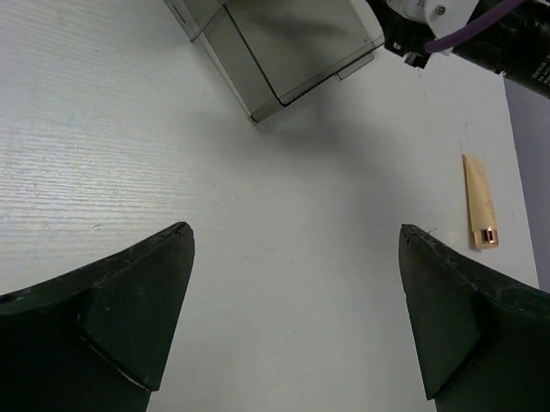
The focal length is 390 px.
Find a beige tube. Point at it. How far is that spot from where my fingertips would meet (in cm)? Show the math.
Where the fingertips would meet: at (294, 231), depth: about 14.9 cm
Beige tube: at (485, 229), depth: about 55.1 cm
Forward = object depth - fingertip depth = 55.1 - 14.9 = 40.2 cm
Right of the fingertips: about 25.7 cm
Down from the fingertips: about 4.2 cm
Distance = sqrt(forward^2 + right^2 + down^2) = sqrt(40.2^2 + 25.7^2 + 4.2^2) = 47.9 cm
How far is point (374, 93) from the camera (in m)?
0.498
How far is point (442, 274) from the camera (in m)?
0.098
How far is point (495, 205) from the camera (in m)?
0.632
